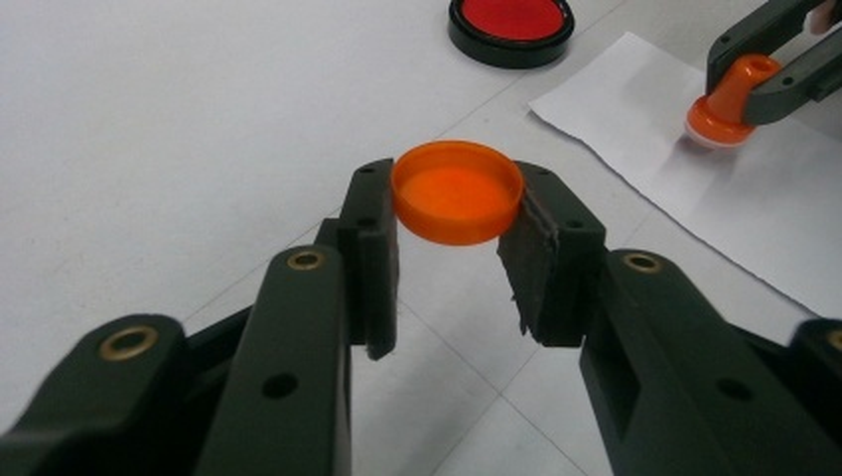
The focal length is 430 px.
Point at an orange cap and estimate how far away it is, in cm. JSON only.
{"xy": [457, 191], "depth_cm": 9.8}
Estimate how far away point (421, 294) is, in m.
0.16
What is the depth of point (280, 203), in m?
0.17
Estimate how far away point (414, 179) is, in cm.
10.1
